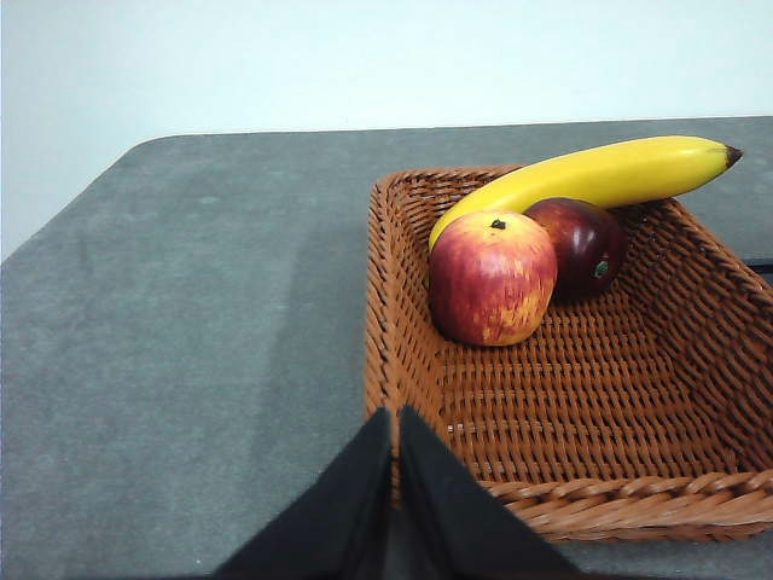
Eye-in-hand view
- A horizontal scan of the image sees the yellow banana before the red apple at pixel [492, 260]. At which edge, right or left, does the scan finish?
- left
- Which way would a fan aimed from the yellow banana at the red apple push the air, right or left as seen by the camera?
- left
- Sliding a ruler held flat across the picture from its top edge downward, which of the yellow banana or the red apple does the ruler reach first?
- the yellow banana
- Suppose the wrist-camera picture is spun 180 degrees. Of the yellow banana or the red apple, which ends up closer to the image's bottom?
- the yellow banana
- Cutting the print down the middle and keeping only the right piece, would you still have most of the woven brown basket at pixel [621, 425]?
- yes
